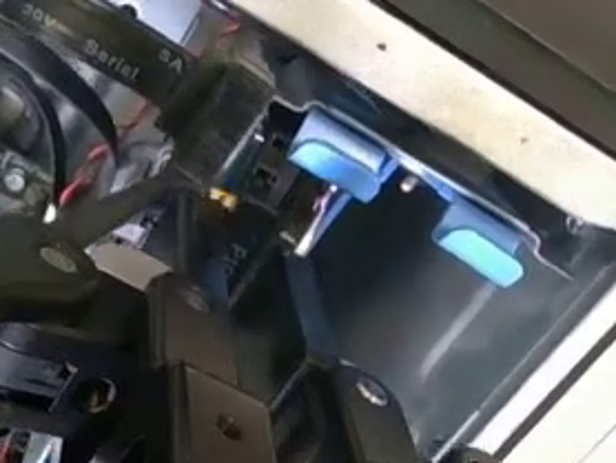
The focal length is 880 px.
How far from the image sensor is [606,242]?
6.35 inches

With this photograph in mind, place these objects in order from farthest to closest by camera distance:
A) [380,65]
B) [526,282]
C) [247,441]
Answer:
[526,282], [380,65], [247,441]

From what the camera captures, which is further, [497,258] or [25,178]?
[25,178]

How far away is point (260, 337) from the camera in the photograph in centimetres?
14.2

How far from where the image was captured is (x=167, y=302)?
118 millimetres

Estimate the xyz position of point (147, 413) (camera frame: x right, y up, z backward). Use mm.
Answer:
(-18, -21, -97)

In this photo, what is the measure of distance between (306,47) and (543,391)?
0.263ft

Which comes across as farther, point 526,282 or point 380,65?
point 526,282

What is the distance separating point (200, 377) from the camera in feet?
0.33

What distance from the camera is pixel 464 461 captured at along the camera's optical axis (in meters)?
0.12

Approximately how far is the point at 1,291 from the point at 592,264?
110mm

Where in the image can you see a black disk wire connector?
[220,111]

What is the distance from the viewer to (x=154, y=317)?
4.45 inches

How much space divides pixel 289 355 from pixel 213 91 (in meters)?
0.05

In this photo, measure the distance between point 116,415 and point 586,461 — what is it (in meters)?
0.32

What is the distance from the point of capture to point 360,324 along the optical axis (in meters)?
0.25

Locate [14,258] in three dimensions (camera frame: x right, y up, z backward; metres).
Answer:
(-0.036, -0.003, -0.103)

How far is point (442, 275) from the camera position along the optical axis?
0.22 meters
